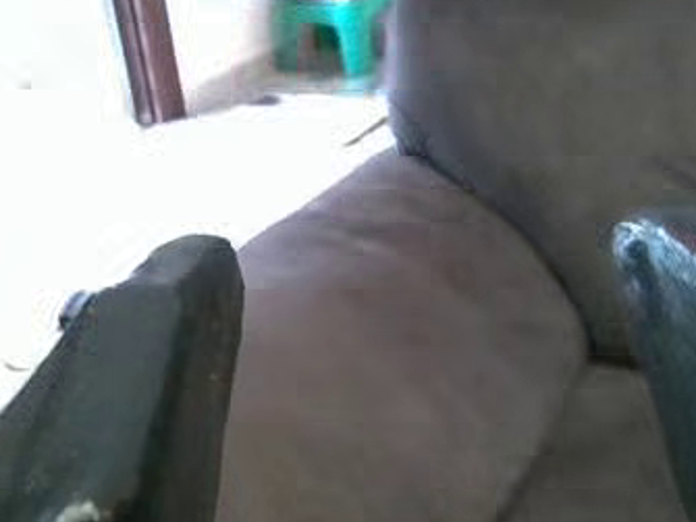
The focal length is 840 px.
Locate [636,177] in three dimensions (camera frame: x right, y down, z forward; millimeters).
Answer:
(227, -66, 669)

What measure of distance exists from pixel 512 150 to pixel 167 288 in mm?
661

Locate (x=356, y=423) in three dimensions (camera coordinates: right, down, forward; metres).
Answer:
(0.004, 0.095, 0.498)

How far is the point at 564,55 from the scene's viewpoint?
68.9cm

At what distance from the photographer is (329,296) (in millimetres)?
580

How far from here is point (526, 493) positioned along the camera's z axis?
22.58 inches

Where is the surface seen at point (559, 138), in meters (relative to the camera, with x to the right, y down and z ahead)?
(0.172, -0.101, 0.690)

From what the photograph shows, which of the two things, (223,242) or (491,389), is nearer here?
(223,242)

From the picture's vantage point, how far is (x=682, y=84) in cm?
65.3

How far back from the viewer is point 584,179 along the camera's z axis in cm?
68.5

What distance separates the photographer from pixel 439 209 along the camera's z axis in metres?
0.715

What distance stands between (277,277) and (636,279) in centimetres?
51.0

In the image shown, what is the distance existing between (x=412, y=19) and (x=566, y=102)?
6.91 inches

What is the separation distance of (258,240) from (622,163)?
0.296m

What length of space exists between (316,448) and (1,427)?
16.59 inches

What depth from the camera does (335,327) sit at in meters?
0.553

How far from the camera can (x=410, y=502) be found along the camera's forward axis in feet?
1.600

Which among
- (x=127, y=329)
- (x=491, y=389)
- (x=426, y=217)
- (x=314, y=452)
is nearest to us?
(x=127, y=329)

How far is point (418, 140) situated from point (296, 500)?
42.5cm

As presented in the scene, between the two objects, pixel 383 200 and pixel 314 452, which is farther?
pixel 383 200

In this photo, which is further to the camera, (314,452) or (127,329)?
(314,452)

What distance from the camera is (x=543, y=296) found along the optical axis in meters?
0.690

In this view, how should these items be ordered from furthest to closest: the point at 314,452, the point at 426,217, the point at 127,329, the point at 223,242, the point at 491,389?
the point at 426,217, the point at 491,389, the point at 314,452, the point at 223,242, the point at 127,329
